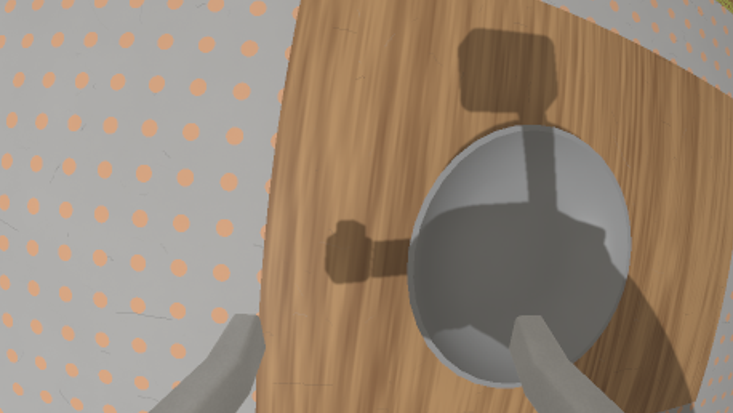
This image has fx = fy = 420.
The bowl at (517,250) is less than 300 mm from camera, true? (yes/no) yes
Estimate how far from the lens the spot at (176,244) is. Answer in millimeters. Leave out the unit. 196
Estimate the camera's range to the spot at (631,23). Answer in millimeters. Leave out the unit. 241
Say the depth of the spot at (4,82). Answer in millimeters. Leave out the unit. 170
